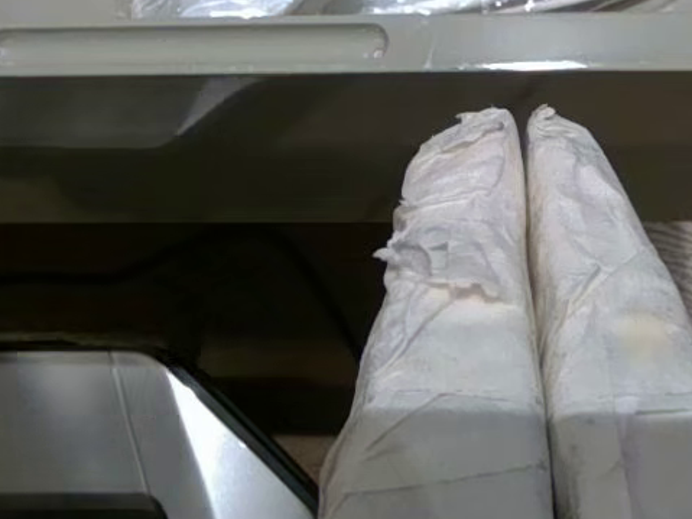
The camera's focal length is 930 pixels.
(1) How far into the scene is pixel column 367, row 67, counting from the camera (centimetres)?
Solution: 26.9
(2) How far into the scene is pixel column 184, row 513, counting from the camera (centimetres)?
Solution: 60.0
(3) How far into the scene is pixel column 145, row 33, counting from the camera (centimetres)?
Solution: 28.6
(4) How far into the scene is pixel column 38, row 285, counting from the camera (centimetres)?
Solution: 91.1
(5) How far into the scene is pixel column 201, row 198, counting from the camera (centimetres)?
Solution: 41.4
